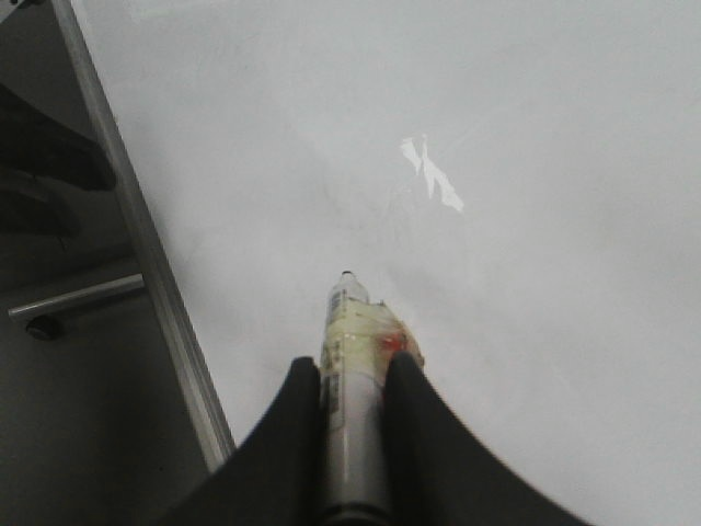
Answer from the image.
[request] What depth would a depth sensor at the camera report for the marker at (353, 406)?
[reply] Around 10.1 cm
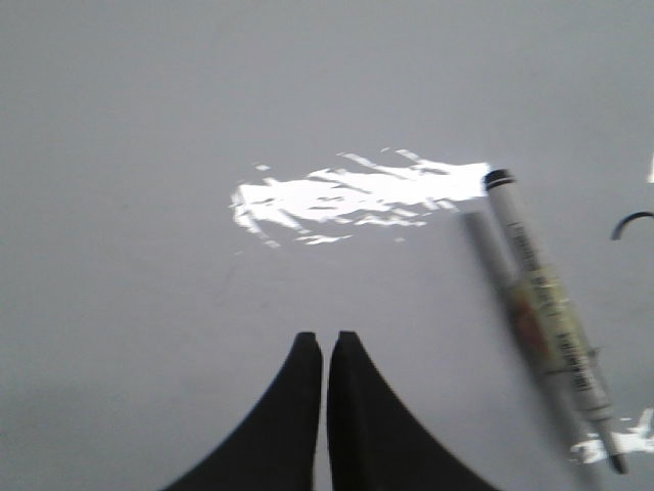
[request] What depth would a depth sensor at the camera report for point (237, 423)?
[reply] Around 20.1 cm
